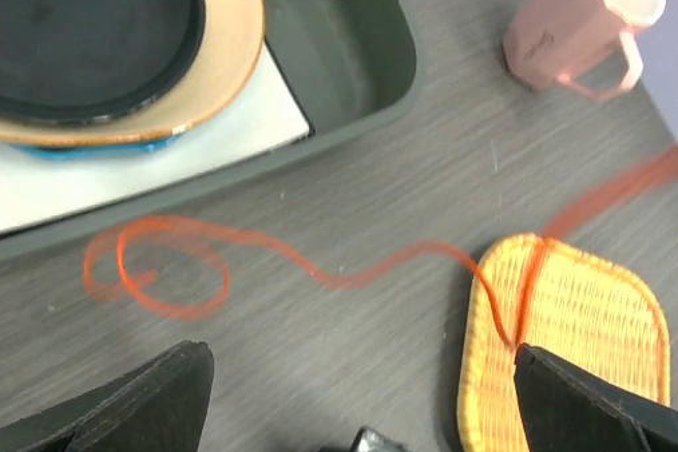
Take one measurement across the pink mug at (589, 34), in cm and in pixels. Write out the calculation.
Physical size ≈ 10.7 cm
Edge pixels: (507, 34), (635, 34)
Size in pixels = 635 − 507 = 128 px
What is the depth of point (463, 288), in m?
0.402
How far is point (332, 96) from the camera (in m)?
0.381
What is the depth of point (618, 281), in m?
0.441
